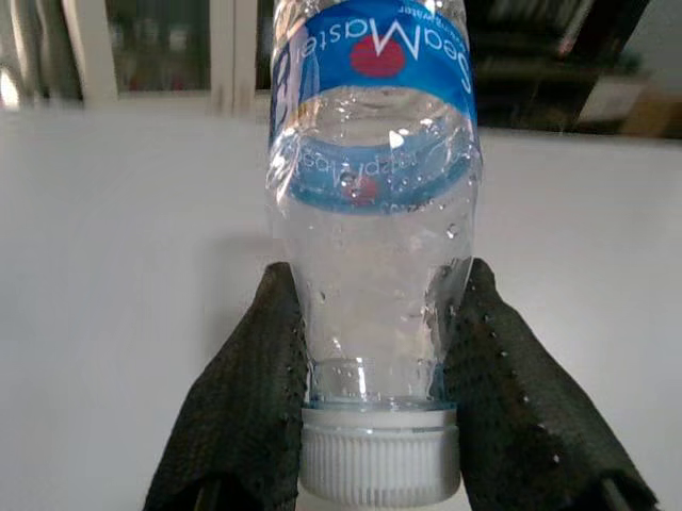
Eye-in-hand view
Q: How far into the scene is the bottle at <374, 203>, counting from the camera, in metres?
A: 0.087 m
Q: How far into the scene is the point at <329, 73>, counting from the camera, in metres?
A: 0.097 m
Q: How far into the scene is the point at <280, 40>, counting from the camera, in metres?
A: 0.112 m
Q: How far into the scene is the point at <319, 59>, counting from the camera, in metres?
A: 0.098 m
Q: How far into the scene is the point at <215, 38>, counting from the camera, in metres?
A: 1.010 m
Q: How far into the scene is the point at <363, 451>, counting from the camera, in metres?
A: 0.067 m
